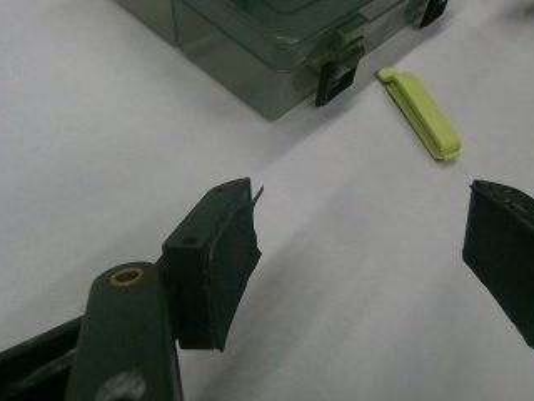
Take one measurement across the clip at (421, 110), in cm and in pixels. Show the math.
True size ≈ 1.6 cm
Endpoints: (408, 120), (434, 102)
Size in the image = sqrt((434 - 408)^2 + (120 - 102)^2) = 32 px
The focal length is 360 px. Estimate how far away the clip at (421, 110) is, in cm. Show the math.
Distance from the camera = focal length * true size / size in the image = 360 * 1.6 / 32 = 18.0 cm
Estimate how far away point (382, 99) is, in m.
0.200
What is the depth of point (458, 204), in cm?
17.4
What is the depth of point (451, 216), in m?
0.170
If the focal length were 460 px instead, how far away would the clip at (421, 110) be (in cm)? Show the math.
Distance from the camera = focal length * true size / size in the image = 460 * 1.6 / 32 = 23.0 cm
